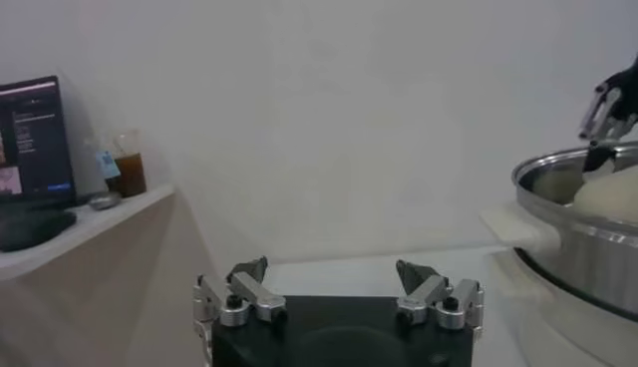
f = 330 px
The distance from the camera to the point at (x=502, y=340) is 41.9 cm.
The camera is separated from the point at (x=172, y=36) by 63.4 cm.
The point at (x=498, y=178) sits 61.4 cm from the camera.
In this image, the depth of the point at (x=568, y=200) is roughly 40.1 cm.
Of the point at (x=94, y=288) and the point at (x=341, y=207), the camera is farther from the point at (x=94, y=288).
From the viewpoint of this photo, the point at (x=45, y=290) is 84.5 cm away.
